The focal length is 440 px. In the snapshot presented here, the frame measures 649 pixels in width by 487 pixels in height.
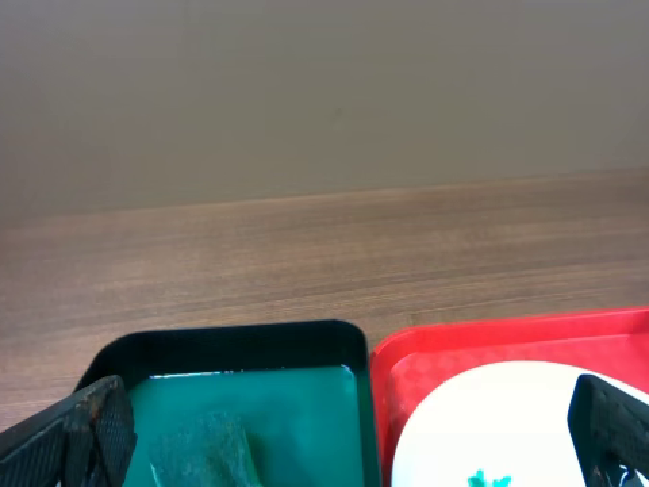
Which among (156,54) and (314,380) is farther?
(156,54)

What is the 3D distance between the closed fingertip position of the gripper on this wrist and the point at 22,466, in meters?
0.057

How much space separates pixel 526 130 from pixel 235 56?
38.6 centimetres

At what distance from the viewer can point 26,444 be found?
0.068 meters

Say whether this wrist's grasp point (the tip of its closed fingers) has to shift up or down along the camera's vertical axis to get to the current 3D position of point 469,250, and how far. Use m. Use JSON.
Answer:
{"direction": "up", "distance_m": 0.026}

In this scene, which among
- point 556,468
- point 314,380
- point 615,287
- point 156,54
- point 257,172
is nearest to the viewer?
point 556,468

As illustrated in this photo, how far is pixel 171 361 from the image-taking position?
0.329 meters

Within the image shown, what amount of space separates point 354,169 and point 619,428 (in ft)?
1.761

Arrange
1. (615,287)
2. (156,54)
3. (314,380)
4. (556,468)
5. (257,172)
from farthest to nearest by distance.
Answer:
(257,172), (156,54), (615,287), (314,380), (556,468)

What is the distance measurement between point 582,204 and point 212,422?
0.486 metres

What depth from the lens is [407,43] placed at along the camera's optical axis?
515 mm

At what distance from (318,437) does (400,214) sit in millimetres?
323

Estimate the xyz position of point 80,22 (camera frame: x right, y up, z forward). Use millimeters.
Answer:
(-265, 241, 492)

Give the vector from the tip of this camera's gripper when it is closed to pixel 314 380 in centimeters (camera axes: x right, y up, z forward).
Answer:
(-1.2, -6.5, 22.1)

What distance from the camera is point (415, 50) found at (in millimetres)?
519

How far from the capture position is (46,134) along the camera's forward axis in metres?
0.554

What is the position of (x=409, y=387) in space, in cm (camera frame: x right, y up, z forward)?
(5.9, -10.1, 30.4)

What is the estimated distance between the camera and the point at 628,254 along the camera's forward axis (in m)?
0.424

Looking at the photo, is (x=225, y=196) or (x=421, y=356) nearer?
(x=421, y=356)

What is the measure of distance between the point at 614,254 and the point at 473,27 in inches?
11.95

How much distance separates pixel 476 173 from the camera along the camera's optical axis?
605 millimetres

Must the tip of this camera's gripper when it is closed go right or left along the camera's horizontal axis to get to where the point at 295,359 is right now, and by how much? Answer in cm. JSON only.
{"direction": "left", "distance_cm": 2.6}

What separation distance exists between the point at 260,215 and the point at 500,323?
334 mm

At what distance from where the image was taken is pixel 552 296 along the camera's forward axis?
378 millimetres

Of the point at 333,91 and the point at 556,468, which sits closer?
the point at 556,468

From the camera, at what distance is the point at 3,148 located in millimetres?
560

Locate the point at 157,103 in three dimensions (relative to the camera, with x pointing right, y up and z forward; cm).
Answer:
(-20.0, 16.8, 54.0)
